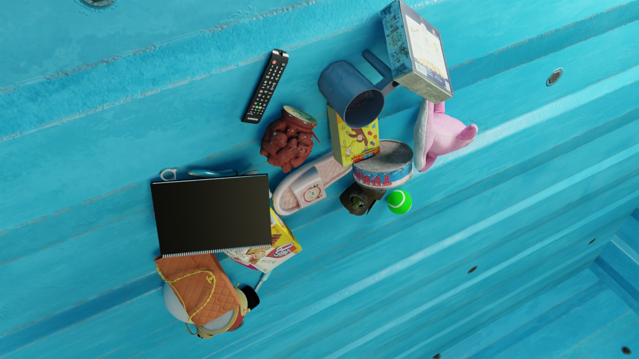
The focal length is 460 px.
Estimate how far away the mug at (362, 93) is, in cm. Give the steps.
Endpoints: (328, 65), (377, 118)
True size ≈ 13.0 cm
Size in the image = √((377 - 328)² + (118 - 65)²) = 72 px
Distance = focal length · true size / size in the image = 460 · 13.0 / 72 = 83.1 cm
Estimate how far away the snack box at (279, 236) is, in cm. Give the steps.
Endpoints: (236, 262), (280, 218)
True size ≈ 13.7 cm
Size in the image = √((280 - 236)² + (262 - 218)²) = 62 px
Distance = focal length · true size / size in the image = 460 · 13.7 / 62 = 101.6 cm
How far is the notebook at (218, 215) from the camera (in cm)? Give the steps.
Endpoints: (154, 219), (269, 212)
True size ≈ 21.3 cm
Size in the image = √((269 - 154)² + (219 - 212)²) = 115 px
Distance = focal length · true size / size in the image = 460 · 21.3 / 115 = 85.2 cm
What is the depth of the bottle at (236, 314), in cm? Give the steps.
Endpoints: (251, 287), (202, 338)
True size ≈ 18.5 cm
Size in the image = √((251 - 202)² + (338 - 287)²) = 71 px
Distance = focal length · true size / size in the image = 460 · 18.5 / 71 = 119.9 cm
